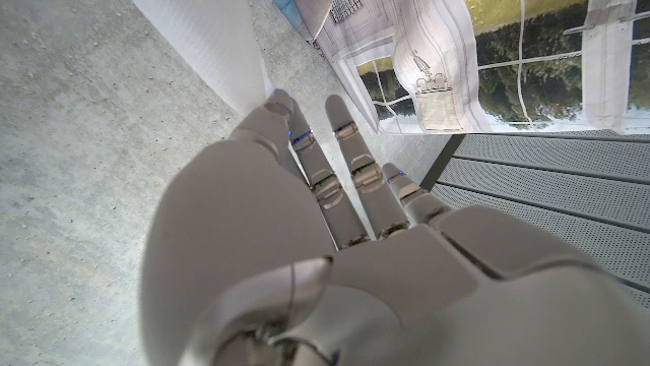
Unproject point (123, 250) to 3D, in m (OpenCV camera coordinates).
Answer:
(-0.547, 0.159, 0.630)

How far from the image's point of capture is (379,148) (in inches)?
43.91

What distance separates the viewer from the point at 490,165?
1245mm

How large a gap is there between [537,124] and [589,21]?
18.1cm

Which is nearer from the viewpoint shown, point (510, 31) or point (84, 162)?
point (510, 31)

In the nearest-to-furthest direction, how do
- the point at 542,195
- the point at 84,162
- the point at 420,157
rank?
the point at 84,162, the point at 542,195, the point at 420,157

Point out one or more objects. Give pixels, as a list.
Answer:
- white bandage [208, 51]

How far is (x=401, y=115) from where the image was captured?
714 mm

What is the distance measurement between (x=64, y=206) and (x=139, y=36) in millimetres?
420

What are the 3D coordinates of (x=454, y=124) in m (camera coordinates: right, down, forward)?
(0.344, -0.150, 0.579)

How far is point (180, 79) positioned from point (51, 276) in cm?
54.9

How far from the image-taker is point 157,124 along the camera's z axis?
2.011 ft

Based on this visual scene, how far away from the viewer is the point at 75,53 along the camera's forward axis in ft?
1.647

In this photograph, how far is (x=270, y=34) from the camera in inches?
28.52

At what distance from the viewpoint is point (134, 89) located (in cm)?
57.1

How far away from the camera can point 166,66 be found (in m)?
0.597

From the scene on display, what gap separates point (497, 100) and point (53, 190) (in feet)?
3.250

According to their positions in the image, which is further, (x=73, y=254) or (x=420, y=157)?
(x=420, y=157)
